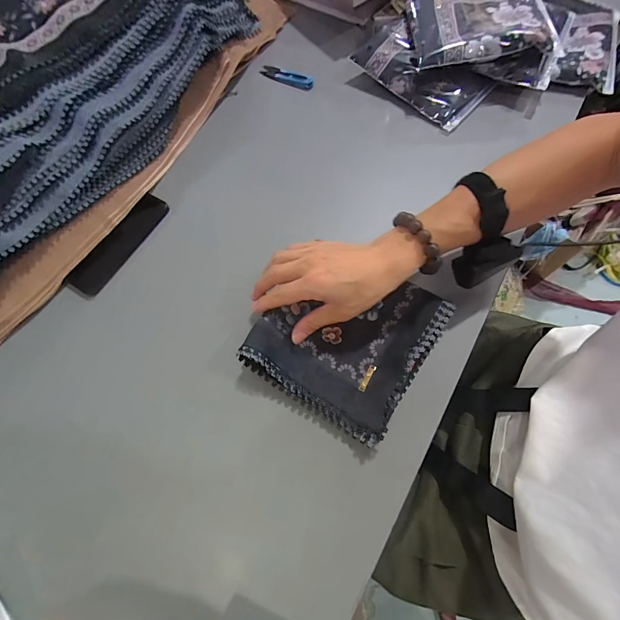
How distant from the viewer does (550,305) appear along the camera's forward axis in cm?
111.4

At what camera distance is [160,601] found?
0.319 m

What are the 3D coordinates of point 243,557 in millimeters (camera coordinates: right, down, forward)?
(-68, 255, 341)

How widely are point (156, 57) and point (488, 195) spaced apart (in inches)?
18.72

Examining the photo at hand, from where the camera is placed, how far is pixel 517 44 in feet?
1.527

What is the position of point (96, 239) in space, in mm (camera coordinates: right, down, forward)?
(-298, -98, 462)

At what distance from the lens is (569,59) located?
0.499 metres

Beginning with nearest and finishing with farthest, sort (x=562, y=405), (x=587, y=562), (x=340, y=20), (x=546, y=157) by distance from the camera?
(x=587, y=562) → (x=546, y=157) → (x=562, y=405) → (x=340, y=20)

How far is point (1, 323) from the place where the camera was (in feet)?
1.380

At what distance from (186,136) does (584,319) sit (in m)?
1.252

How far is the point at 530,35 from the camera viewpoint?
46.3 cm

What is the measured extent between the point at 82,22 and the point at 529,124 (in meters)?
0.638

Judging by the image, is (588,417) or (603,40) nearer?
(588,417)

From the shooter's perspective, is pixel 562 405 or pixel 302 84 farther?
pixel 302 84

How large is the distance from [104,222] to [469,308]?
49.9cm

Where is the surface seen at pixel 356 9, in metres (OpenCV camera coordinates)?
(0.081, -0.517, 0.570)

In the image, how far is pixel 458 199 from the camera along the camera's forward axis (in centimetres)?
32.4

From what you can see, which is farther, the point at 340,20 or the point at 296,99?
the point at 340,20

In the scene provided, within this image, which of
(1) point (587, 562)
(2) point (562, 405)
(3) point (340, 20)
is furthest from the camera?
(3) point (340, 20)

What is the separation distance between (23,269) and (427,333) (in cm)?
51.3

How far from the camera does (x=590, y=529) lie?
0.270m

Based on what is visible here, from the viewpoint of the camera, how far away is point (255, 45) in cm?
57.1

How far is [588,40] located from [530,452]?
63.1cm
